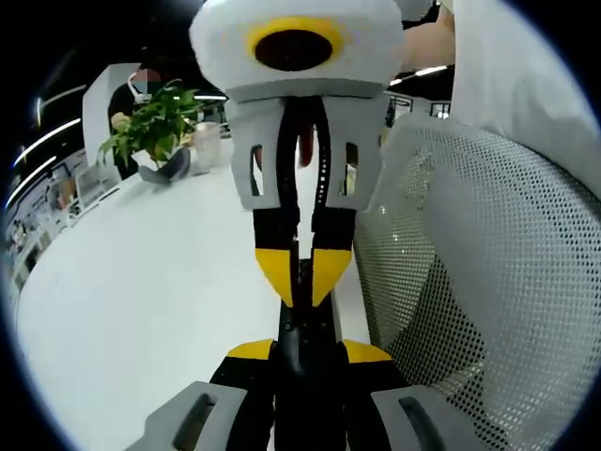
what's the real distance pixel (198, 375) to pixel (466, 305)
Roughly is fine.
Approx. 19 centimeters
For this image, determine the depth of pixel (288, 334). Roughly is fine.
Approx. 12 centimeters
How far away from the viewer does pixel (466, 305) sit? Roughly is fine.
Approx. 10 centimeters
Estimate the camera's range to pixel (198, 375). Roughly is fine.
Approx. 10 centimeters
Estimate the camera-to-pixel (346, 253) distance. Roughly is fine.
Approx. 11 centimeters
